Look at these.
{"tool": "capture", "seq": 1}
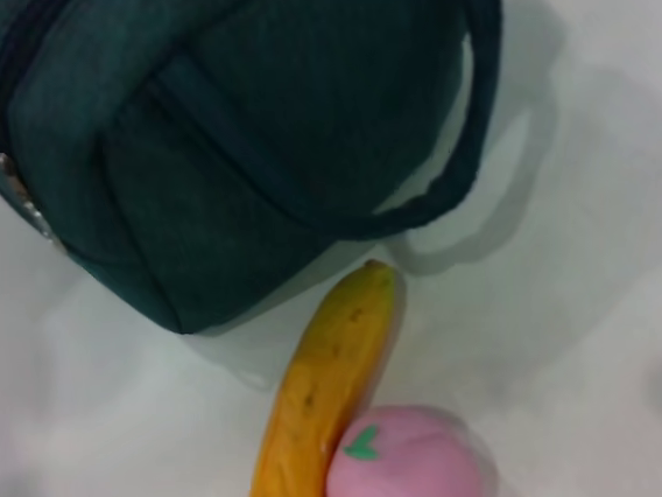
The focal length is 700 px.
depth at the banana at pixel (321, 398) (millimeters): 321
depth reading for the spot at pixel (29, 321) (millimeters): 407
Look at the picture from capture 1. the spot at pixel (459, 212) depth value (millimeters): 388
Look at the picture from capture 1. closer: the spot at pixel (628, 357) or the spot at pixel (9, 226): spot at pixel (628, 357)
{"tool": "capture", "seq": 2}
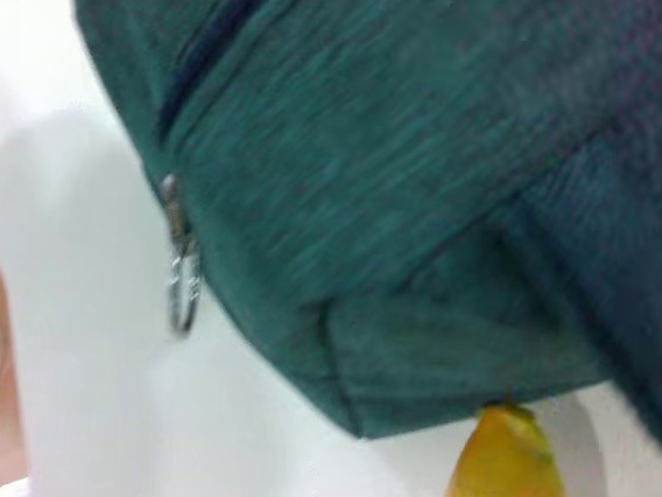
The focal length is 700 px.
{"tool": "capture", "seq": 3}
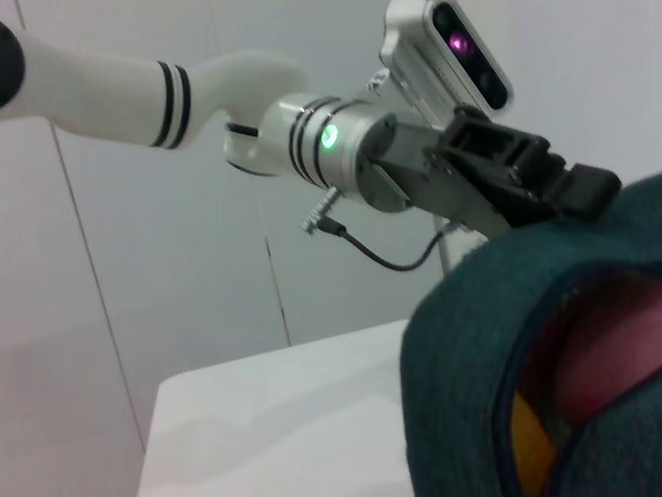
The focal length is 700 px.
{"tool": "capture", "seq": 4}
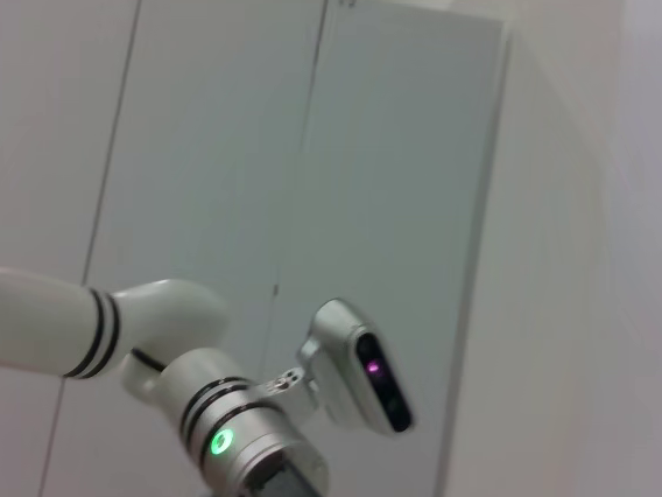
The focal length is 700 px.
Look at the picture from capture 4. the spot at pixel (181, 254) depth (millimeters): 1444
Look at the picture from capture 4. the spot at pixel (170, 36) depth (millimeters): 1463
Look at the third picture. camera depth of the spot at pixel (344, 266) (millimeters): 1619
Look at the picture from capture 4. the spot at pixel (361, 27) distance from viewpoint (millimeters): 1472
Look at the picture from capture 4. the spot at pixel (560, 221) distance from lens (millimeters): 1091
